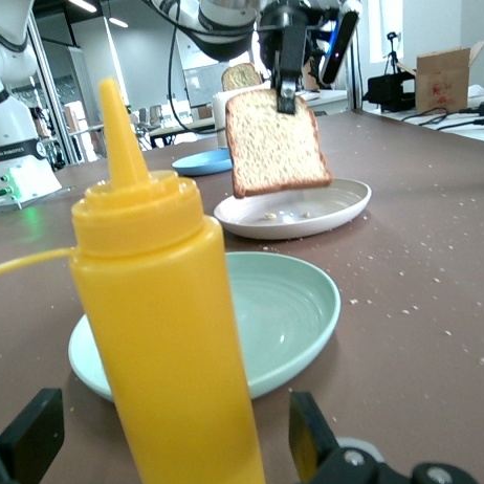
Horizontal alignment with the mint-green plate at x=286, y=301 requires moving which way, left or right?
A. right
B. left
A.
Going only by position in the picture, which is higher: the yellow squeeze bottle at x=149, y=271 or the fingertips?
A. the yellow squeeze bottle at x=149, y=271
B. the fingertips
A.
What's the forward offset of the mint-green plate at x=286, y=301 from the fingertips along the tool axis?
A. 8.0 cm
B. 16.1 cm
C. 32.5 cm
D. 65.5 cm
B.
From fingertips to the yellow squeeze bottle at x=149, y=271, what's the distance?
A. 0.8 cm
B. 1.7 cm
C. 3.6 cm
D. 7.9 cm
D.
